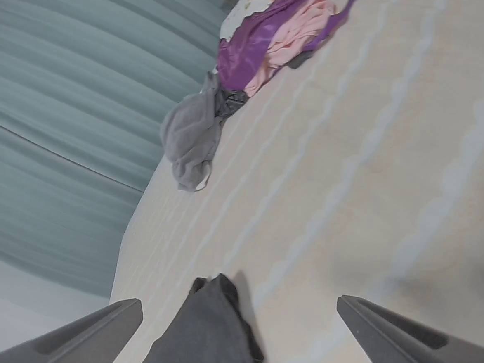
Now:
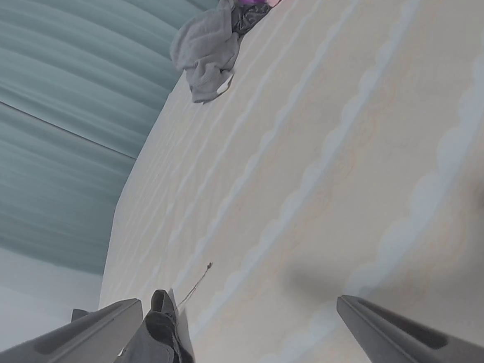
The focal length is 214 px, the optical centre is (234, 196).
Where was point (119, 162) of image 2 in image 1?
[126, 194]
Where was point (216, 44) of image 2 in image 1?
[198, 135]
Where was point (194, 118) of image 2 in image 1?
[180, 201]
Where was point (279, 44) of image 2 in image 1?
[242, 166]
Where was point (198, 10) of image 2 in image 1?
[200, 51]
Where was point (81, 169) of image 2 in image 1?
[90, 199]
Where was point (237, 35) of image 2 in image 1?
[220, 119]
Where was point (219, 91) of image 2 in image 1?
[198, 188]
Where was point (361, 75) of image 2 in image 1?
[274, 263]
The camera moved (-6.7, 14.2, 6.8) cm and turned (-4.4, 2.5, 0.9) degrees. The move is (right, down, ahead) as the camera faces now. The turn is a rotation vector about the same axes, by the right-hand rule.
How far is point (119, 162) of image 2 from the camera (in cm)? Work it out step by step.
Same point in image 1: (126, 194)
Lens distortion: too large to triangulate
Depth by eye ≈ 157.9 cm
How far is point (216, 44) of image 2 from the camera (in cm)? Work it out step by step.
Same point in image 1: (198, 135)
Lens distortion: too large to triangulate
Depth by eye ≈ 38.4 cm
